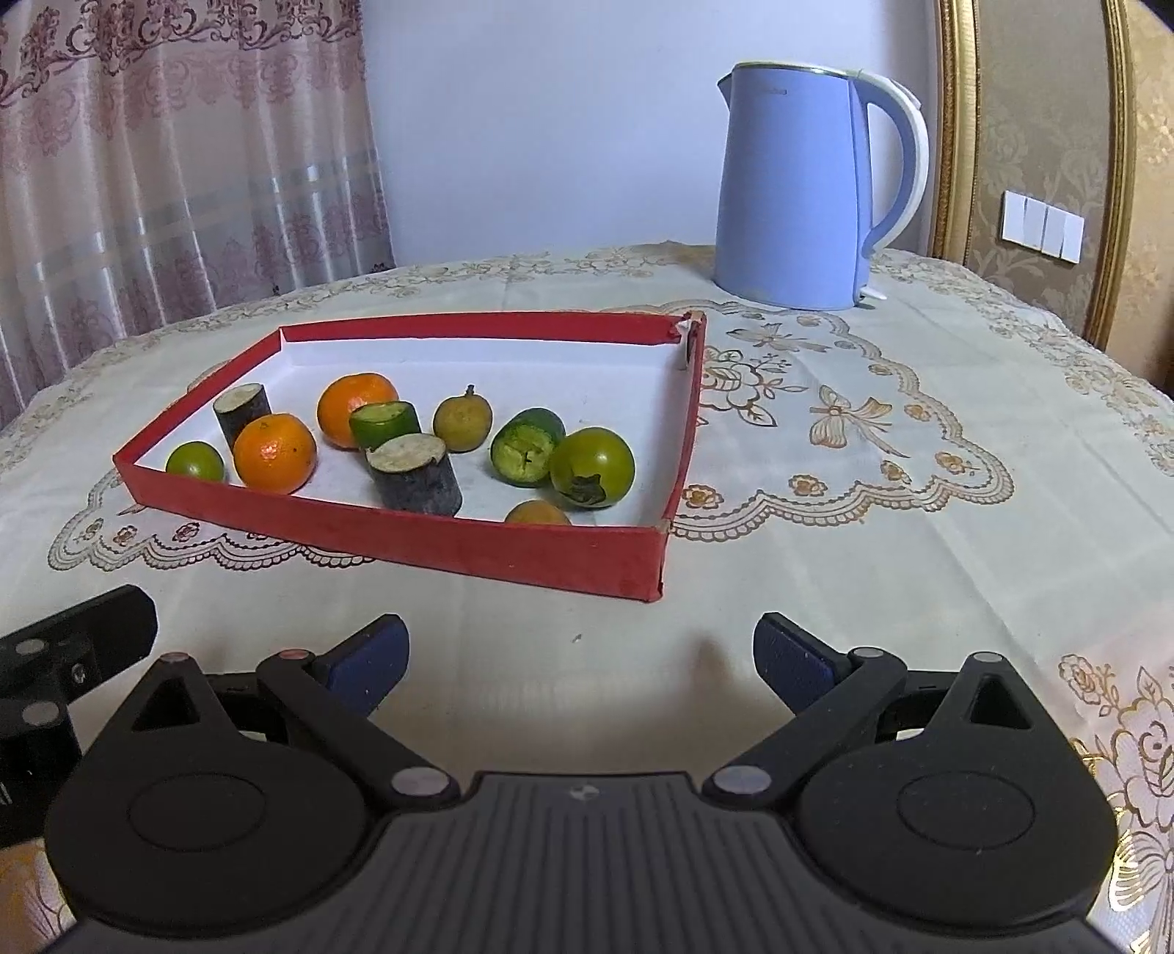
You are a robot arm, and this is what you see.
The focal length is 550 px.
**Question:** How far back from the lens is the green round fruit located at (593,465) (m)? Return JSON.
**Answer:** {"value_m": 0.215}

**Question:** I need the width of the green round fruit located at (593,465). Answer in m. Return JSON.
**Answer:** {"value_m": 0.033}

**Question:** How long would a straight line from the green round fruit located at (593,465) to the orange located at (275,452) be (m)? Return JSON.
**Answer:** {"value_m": 0.152}

